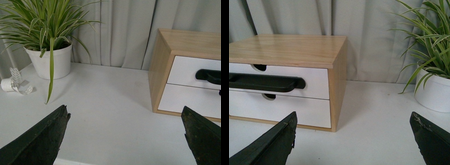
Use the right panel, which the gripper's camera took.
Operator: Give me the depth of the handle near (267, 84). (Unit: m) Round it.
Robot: Its depth is about 0.30 m.
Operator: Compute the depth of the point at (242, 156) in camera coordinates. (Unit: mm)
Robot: Roughly 61 mm from the viewpoint.
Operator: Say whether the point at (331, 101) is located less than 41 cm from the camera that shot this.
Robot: yes
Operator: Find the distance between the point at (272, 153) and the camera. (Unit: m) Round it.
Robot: Depth: 0.07 m.
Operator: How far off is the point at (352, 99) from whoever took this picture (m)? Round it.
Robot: 0.52 m or so.
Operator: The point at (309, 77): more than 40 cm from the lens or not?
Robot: no
